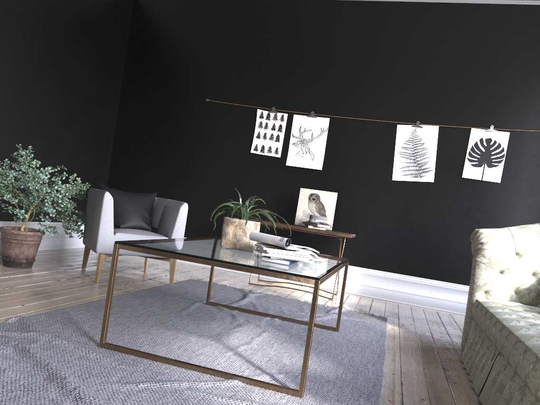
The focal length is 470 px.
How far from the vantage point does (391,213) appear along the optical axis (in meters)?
5.50

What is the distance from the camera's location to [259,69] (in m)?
5.98

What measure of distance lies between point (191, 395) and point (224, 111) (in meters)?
4.59

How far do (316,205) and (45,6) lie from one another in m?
3.65

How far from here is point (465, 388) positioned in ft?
8.74

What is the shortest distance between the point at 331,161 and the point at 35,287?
352 cm

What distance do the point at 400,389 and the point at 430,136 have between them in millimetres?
3647

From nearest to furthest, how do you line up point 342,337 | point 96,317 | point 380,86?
1. point 96,317
2. point 342,337
3. point 380,86

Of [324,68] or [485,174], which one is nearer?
[485,174]

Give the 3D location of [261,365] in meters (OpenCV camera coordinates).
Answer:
(-0.05, 0.83, 2.53)

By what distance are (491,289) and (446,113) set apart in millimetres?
2601

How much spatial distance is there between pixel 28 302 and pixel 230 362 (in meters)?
1.54

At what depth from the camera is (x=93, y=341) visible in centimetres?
251

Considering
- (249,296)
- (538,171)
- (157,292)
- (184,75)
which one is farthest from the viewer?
(184,75)

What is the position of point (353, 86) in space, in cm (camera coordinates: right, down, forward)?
(101, -152, 567)

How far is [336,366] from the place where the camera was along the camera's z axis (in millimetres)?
2690

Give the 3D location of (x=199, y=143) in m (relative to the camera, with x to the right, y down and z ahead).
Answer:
(-0.93, -0.90, 6.16)

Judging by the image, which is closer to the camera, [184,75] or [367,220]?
[367,220]

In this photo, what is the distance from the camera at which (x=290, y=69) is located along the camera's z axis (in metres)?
5.88

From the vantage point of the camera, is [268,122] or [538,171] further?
[268,122]

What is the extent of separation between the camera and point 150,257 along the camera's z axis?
4.49m

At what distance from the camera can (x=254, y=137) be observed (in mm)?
5961

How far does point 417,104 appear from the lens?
5465 mm
